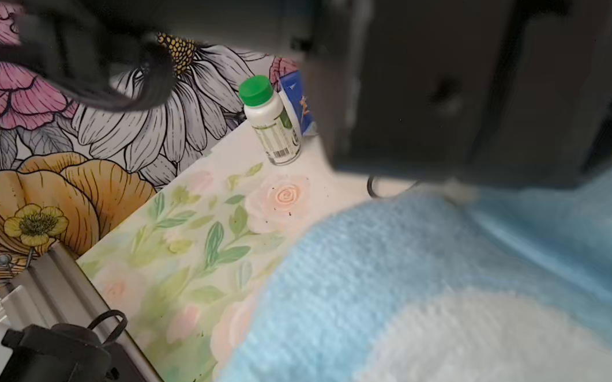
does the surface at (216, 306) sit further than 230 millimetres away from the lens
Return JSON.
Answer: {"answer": true}
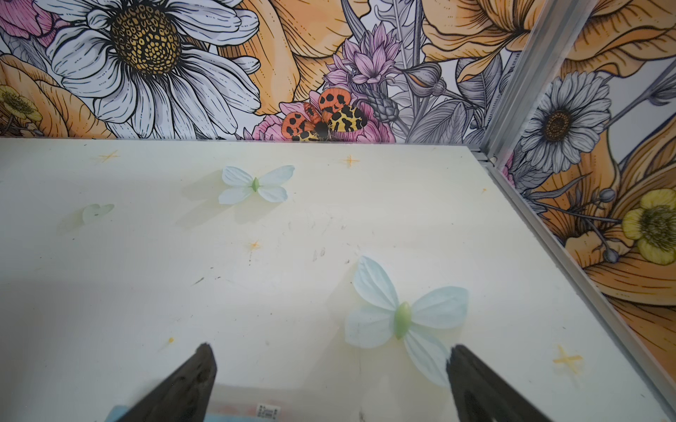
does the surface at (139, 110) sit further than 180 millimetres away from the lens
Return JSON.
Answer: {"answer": true}
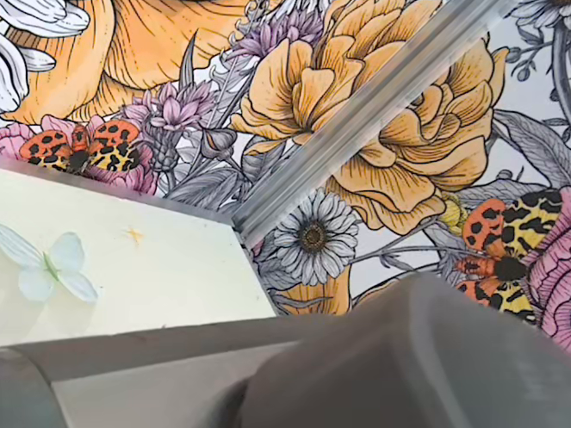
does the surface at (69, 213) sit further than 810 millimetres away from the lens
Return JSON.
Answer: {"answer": false}
